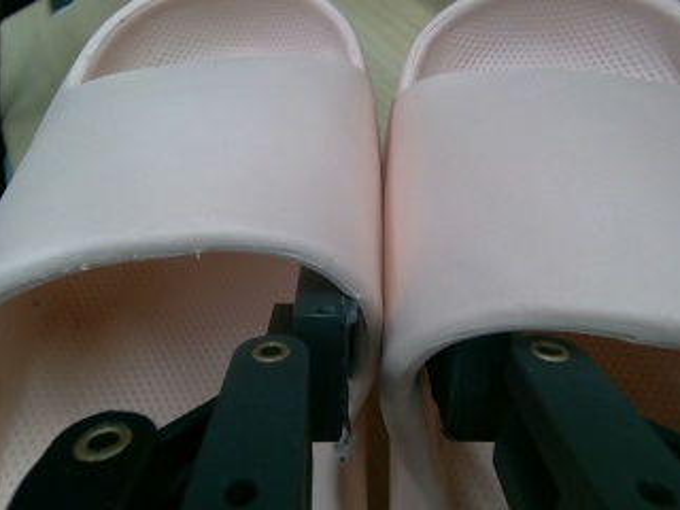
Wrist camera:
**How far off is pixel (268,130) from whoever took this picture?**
Around 9.0 cm.

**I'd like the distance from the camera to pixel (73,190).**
Around 8.3 cm.

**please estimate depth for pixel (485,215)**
Around 7.8 cm.

